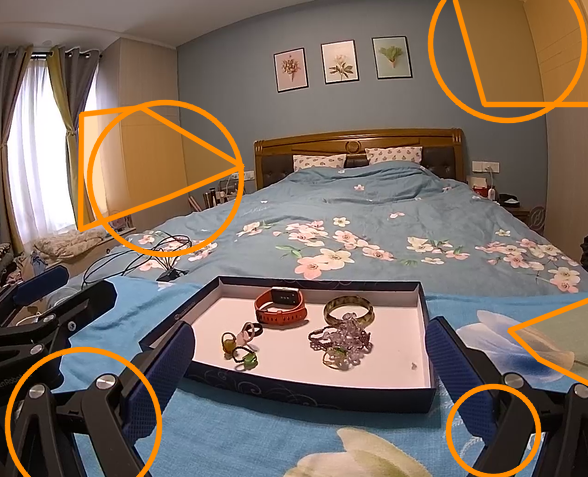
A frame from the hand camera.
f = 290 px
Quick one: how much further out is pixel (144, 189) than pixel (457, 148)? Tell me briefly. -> Roughly 0.55 meters farther from the camera.
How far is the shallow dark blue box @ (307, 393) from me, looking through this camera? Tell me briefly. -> 0.21 meters or so.
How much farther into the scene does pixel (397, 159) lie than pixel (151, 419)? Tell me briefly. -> 1.87 meters, approximately.
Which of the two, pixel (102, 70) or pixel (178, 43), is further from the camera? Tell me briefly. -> Probably pixel (178, 43).
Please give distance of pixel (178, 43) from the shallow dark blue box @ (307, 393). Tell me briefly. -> My estimate is 3.49 meters.
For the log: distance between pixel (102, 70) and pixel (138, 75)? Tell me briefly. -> 0.44 meters or so.
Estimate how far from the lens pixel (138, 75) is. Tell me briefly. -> The camera is 2.16 meters from pixel (138, 75).
